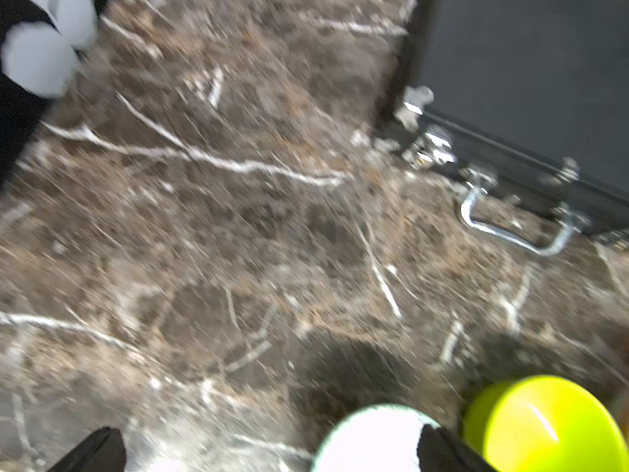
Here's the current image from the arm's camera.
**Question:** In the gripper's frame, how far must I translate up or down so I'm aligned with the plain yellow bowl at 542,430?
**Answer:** down: 151 mm

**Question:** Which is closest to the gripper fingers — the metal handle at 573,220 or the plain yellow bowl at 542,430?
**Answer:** the plain yellow bowl

